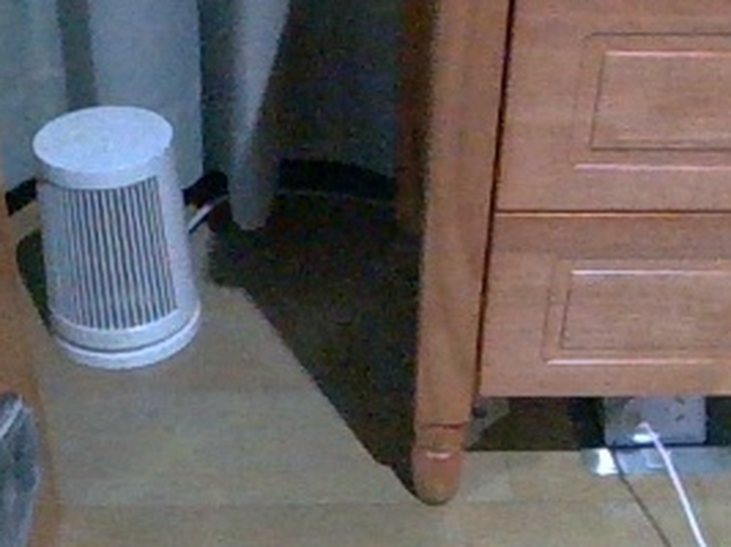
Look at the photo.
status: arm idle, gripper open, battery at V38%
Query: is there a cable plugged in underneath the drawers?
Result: yes, a white one
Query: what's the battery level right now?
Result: V38%
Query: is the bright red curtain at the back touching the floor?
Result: the curtain isn't red, it's pale bluish grey
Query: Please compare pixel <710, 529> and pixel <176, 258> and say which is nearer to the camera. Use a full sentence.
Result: Weighing pixel <710, 529> against pixel <176, 258> for camera distance, the nearer is pixel <710, 529>.
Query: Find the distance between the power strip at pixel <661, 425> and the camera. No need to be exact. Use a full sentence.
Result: The camera depth at the power strip at pixel <661, 425> is 860 mm.
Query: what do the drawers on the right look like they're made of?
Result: they look like they're made of wood.
